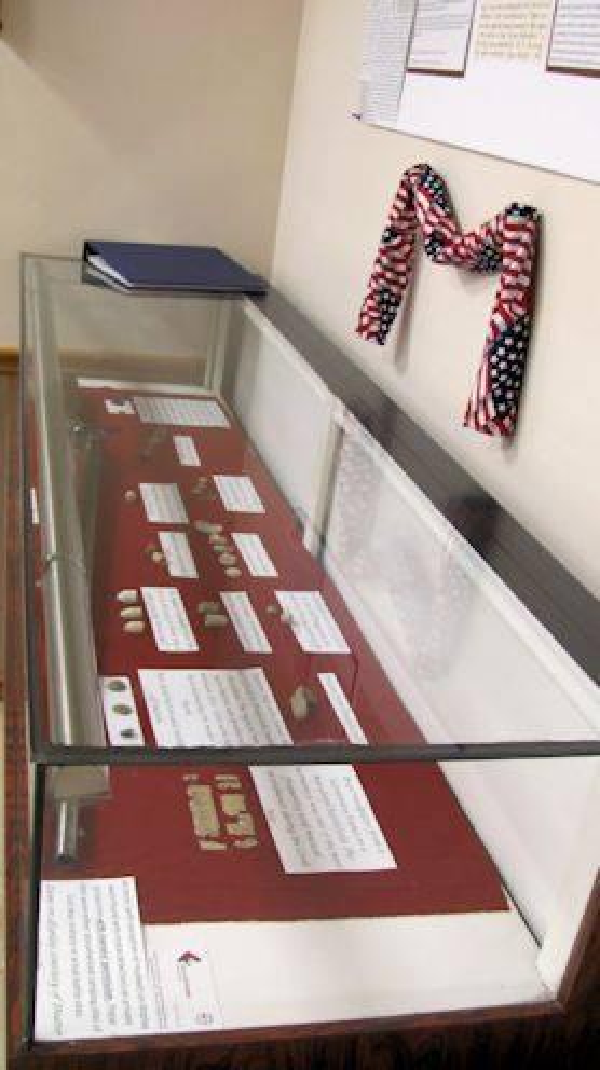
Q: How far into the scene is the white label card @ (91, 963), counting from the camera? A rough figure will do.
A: 165 centimetres
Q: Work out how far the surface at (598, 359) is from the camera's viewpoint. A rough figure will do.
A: 194 centimetres
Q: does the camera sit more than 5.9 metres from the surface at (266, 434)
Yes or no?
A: No
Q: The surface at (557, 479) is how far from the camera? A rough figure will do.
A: 202 centimetres
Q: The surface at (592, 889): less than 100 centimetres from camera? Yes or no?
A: No
